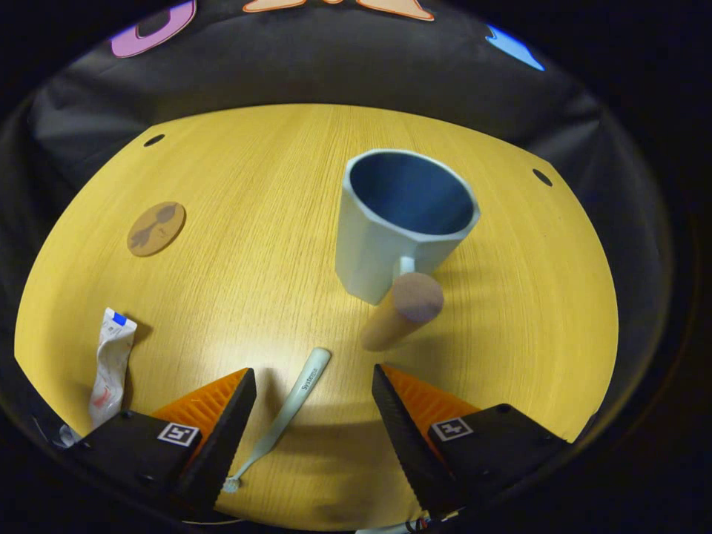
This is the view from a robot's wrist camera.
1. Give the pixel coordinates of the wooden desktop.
(253, 244)
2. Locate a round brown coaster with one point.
(157, 228)
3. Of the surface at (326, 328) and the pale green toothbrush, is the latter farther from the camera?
No
